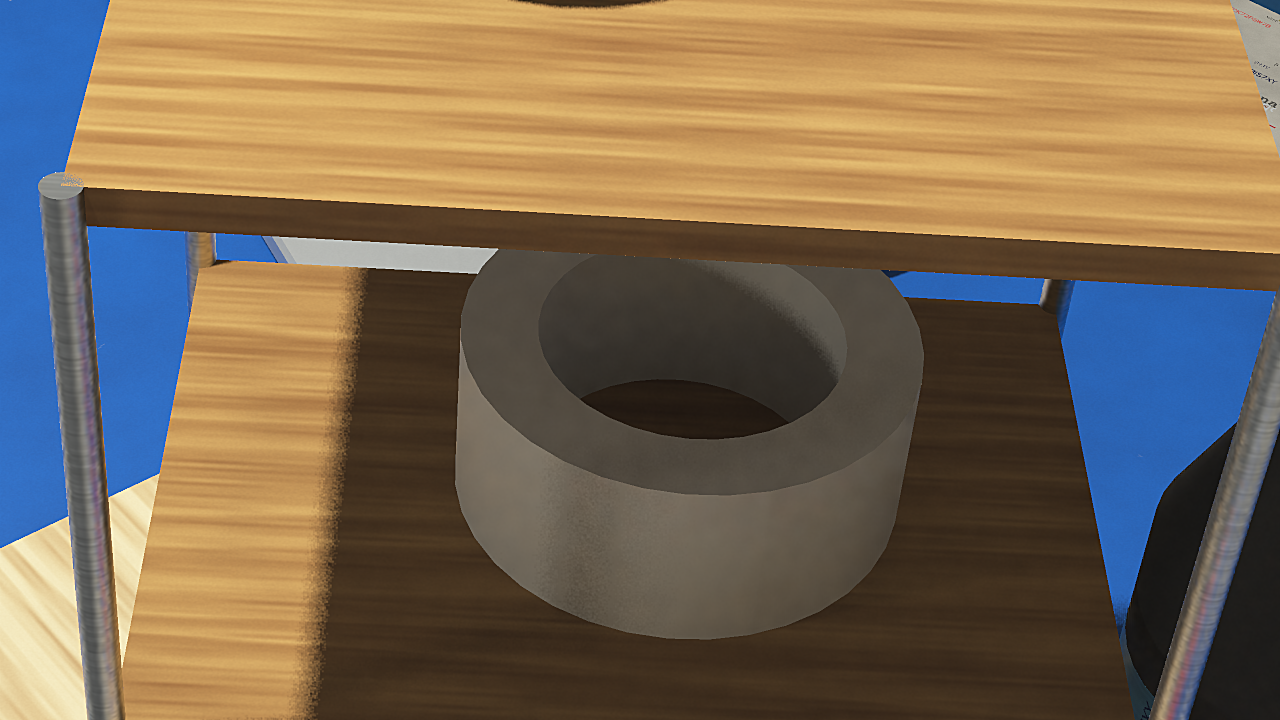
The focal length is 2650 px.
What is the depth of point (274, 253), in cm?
99.5
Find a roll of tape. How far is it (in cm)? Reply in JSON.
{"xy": [677, 500], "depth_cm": 60.7}
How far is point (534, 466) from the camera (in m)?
0.619
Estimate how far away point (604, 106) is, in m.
0.530
